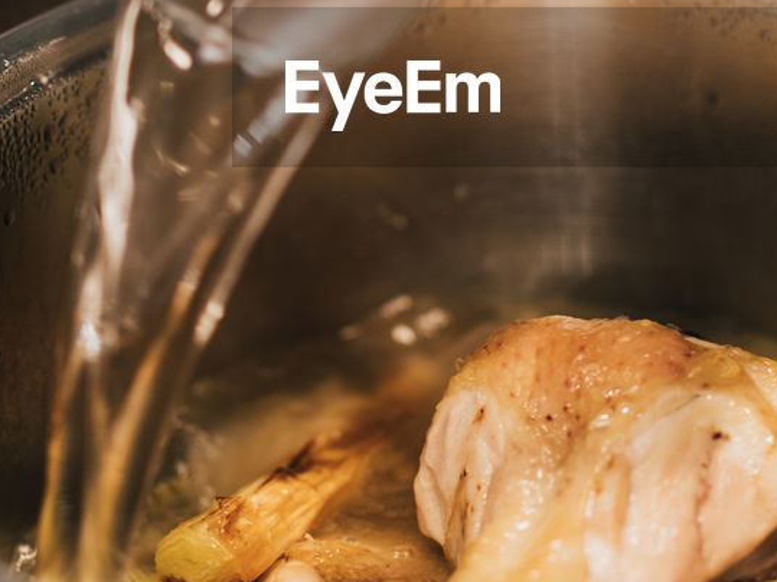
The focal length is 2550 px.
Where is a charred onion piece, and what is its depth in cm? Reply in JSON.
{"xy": [265, 515], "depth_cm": 38.9}
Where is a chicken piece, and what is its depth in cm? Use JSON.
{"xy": [613, 480], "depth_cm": 36.6}
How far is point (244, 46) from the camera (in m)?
0.353
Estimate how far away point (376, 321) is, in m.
0.446
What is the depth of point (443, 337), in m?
0.443
